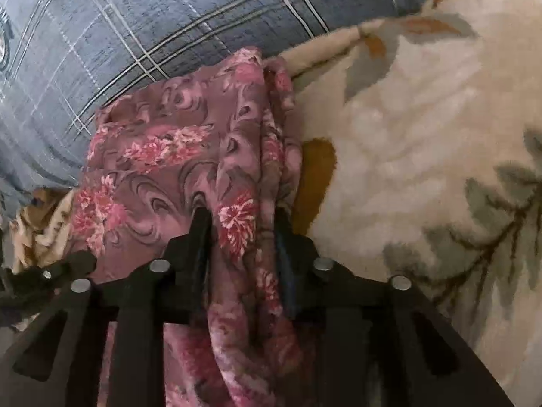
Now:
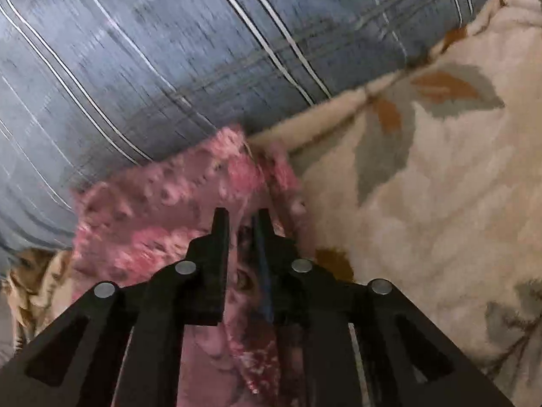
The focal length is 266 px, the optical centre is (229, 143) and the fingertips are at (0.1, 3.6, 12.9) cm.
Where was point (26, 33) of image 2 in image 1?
out of view
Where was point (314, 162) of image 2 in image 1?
[310, 82]
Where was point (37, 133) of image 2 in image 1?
[72, 59]
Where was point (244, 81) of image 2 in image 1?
[255, 9]
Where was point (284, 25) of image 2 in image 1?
out of view
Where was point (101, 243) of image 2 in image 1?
[116, 139]
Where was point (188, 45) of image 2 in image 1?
out of view
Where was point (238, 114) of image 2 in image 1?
[249, 39]
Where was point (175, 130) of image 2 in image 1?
[195, 52]
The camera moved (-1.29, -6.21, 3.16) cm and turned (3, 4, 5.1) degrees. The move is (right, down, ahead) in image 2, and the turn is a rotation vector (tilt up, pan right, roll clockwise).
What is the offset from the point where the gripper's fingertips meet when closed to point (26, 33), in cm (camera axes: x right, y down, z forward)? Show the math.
Same point in image 1: out of view, so can't triangulate
Depth by eye ≈ 17.8 cm
Right of the camera ≈ -19.0 cm
Down from the camera ≈ -10.3 cm
Offset = (right, down, depth) - fingertips = (-19.0, -10.3, 17.8) - (0.1, 3.6, 12.9) = (-19.1, -13.9, 4.9) cm
Between the fingers? no
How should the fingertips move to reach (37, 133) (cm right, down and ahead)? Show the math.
Same point in image 1: (72, 59)
Lens distortion: too large to triangulate
Depth by eye ≈ 23.8 cm
Right of the camera ≈ -21.3 cm
Down from the camera ≈ -1.2 cm
Offset = (right, down, depth) - fingertips = (-21.3, -1.2, 23.8) - (0.1, 3.6, 12.9) = (-21.4, -4.8, 10.9) cm
Between the fingers? no
